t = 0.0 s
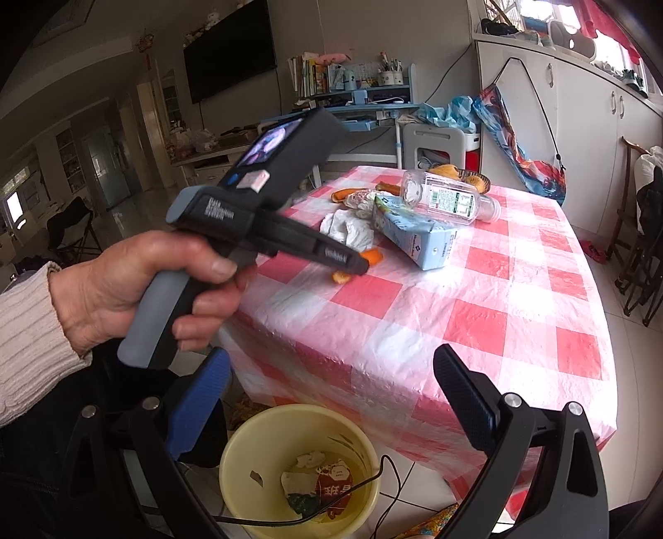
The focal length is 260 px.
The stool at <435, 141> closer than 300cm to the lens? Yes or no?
yes
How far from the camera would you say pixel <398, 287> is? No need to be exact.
The range from the camera to pixel <398, 287> is 25cm.
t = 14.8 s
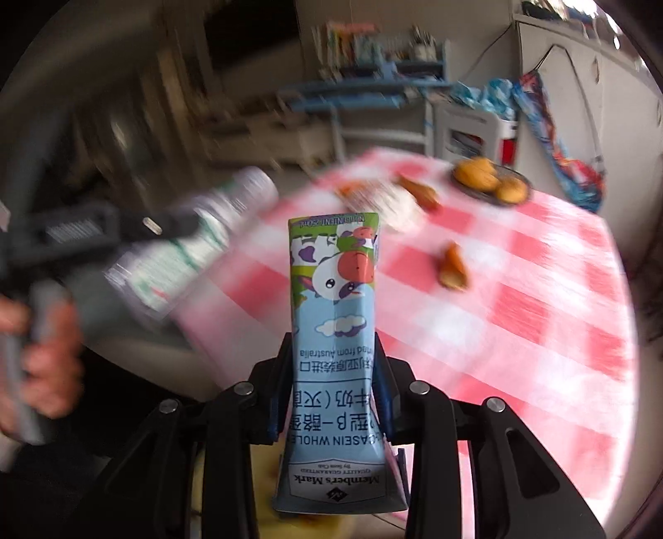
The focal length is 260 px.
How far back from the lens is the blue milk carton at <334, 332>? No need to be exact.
The camera is separated from the blue milk carton at <334, 332> by 9cm.
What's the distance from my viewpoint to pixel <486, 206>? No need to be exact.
Pixel <486, 206> is at a depth of 28cm.
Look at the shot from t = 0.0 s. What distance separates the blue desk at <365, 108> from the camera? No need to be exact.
Seen from the camera, the blue desk at <365, 108> lies at a depth of 93cm.
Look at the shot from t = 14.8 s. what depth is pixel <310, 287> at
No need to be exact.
The depth of pixel <310, 287> is 9cm.
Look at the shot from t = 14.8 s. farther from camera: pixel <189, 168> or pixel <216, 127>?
Between pixel <189, 168> and pixel <216, 127>, the more distant from the lens is pixel <189, 168>.
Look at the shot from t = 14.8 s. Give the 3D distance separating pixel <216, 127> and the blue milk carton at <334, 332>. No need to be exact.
In the real scene, pixel <216, 127> and the blue milk carton at <334, 332> are separated by 243cm, point to point.
